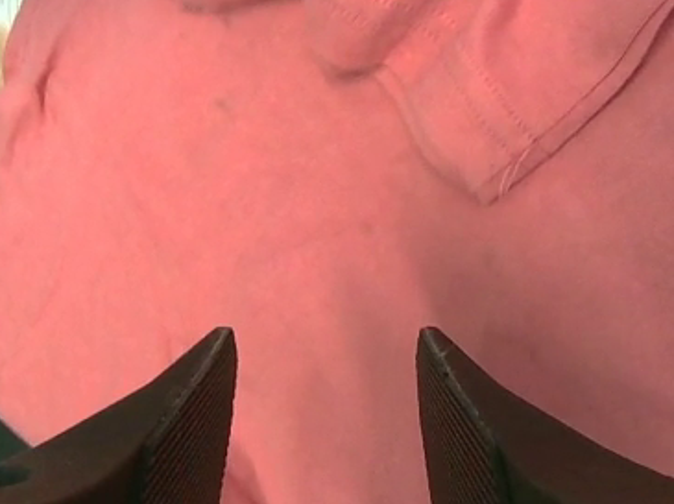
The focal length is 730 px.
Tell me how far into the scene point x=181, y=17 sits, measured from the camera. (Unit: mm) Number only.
264
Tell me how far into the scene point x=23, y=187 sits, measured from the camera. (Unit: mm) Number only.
326
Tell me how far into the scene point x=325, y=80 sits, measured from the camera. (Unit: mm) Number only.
222
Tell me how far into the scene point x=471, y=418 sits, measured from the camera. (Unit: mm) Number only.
96
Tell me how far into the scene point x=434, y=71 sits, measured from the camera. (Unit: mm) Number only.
190
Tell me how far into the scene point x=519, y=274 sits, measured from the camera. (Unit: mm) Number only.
182
